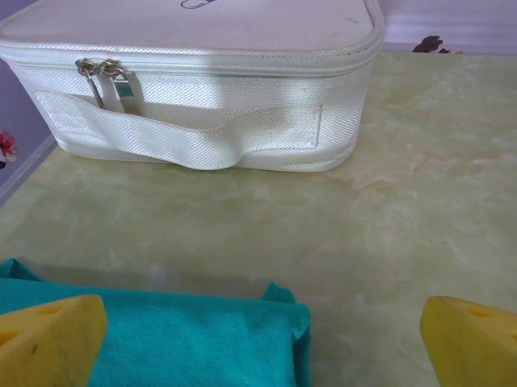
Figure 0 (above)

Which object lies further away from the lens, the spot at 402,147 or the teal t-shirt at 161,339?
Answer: It would be the spot at 402,147.
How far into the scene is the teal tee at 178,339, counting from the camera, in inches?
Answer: 5.0in.
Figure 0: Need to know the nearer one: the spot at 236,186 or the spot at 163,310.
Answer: I'd say the spot at 163,310.
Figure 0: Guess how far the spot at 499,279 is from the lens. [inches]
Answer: 6.9in or so.
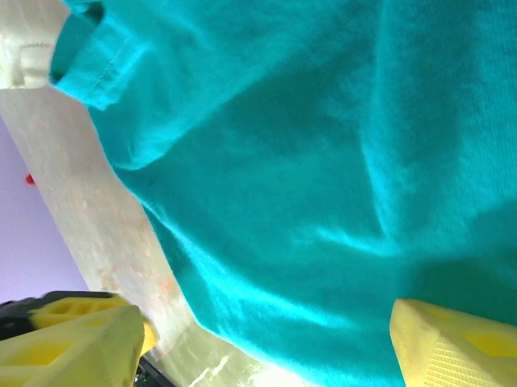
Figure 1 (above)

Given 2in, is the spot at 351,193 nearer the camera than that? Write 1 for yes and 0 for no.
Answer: 0
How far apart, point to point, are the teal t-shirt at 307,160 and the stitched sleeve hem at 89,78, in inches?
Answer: Somewhere around 4.8in.
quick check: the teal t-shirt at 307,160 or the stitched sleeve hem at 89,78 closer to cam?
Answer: the teal t-shirt
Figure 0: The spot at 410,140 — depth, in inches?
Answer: Approximately 10.1in.
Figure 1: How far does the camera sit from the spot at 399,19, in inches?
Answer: I'd say 2.7in.
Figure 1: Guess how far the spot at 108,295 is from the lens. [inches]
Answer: I'd estimate 7.2in.
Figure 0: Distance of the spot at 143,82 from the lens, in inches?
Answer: 7.4in.
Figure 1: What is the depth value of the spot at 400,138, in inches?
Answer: The depth is 3.0in.
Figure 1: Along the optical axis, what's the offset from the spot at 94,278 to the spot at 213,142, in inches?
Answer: Estimated -16.0in.
